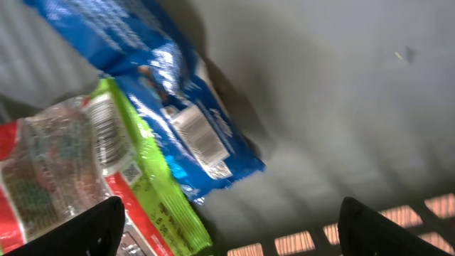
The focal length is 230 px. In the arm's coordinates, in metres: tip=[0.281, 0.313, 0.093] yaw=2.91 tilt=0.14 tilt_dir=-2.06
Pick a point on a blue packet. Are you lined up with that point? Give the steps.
Blue packet: at (122, 33)
Spot straight below the gripper: (223, 145)
Gap right in the picture ≈ -0.054 m
Gap up in the picture ≈ 0.072 m
Picture right, in the arm's axes = (cos(yaw), sin(yaw)) = (cos(2.91), sin(2.91)) = (-0.973, 0.230)
Picture up, in the arm's axes = (-sin(yaw), cos(yaw)) = (-0.230, -0.973)
Move = gap right · picture right + gap up · picture up = -0.054 · (-0.973, 0.230) + 0.072 · (-0.230, -0.973) = (0.036, -0.082) m
Target = tip + move = (0.281, 0.313) + (0.036, -0.082) = (0.317, 0.231) m
Length of the move = √(0.036² + (-0.082)²) = 0.090 m
Lined up (within 0.02 m)? 0.090 ≥ 0.02, so no
